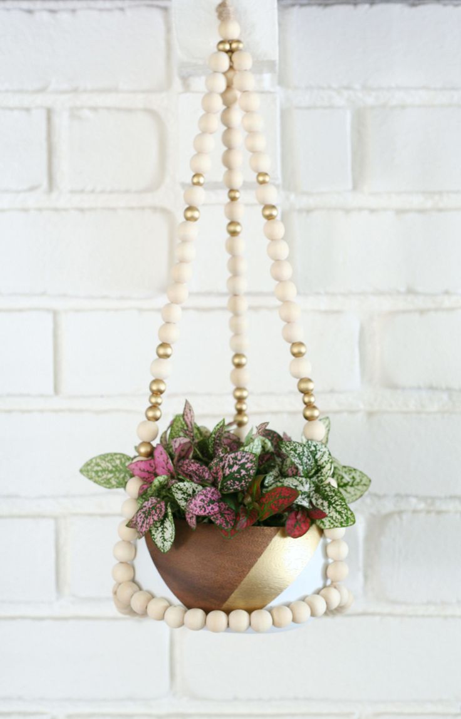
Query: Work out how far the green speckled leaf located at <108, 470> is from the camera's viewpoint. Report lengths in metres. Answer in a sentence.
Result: From the viewpoint of this photo, the green speckled leaf located at <108, 470> is 0.913 m away.
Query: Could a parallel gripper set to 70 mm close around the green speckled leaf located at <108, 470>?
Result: yes
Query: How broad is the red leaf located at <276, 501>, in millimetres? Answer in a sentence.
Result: To fit around the red leaf located at <276, 501>, the fingers should spread 21 mm.
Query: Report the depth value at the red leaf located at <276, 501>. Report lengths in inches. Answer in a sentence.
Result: From where the picture was taken, the red leaf located at <276, 501> is about 32.1 in away.
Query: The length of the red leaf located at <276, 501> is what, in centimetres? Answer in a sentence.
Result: The real-world length of the red leaf located at <276, 501> comes to approximately 3.7 cm.
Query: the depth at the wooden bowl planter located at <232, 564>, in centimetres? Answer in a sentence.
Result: Along the camera's viewing axis, the wooden bowl planter located at <232, 564> is 81.8 cm out.
